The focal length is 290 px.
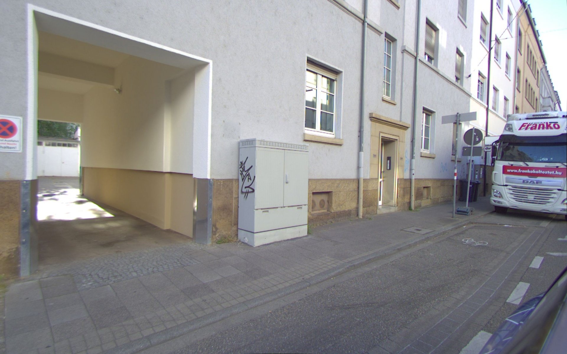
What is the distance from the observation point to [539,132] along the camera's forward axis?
33.1ft

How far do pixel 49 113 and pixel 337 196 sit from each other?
11814mm

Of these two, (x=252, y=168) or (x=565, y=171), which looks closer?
(x=252, y=168)

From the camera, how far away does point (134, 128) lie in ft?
24.9

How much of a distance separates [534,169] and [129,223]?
41.3 feet

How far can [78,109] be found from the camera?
1233 cm

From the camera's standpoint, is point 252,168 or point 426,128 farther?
point 426,128

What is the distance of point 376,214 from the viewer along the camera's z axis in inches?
345

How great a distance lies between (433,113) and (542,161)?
4021 mm

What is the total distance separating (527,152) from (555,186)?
1.39m

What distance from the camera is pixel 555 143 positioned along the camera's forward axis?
388 inches

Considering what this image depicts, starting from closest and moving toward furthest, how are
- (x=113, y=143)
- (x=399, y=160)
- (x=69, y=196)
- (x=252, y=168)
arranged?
(x=252, y=168)
(x=113, y=143)
(x=399, y=160)
(x=69, y=196)

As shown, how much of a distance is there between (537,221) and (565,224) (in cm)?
72

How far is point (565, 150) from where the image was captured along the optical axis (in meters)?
9.60

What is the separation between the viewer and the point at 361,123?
27.3 feet

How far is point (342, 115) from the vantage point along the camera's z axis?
7728 mm

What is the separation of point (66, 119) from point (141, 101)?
728 centimetres

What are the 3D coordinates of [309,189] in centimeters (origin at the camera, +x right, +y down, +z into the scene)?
(69, 36, 687)

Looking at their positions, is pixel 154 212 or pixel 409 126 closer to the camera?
pixel 154 212

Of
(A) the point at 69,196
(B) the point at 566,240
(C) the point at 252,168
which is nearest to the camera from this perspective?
(C) the point at 252,168

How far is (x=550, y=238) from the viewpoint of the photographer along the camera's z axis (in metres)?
6.83

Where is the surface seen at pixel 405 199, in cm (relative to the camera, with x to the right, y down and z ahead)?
(452, 90, 1049)

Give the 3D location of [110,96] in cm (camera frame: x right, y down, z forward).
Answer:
(-536, -235, 928)
